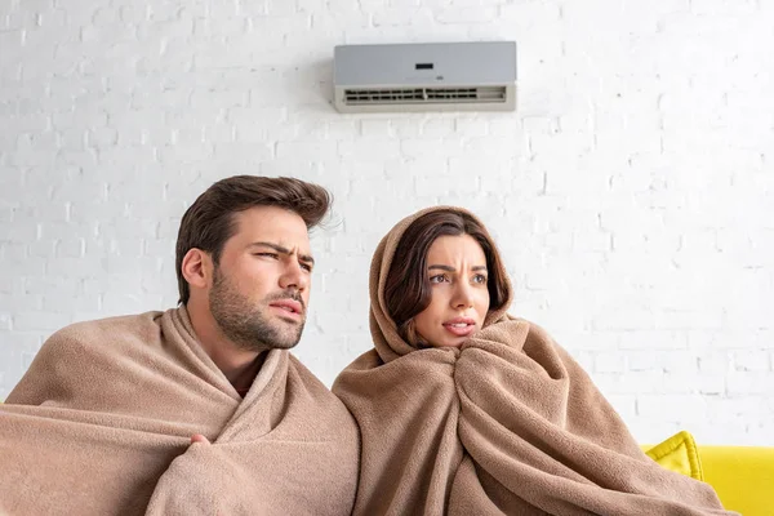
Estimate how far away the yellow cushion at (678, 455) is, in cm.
204.7
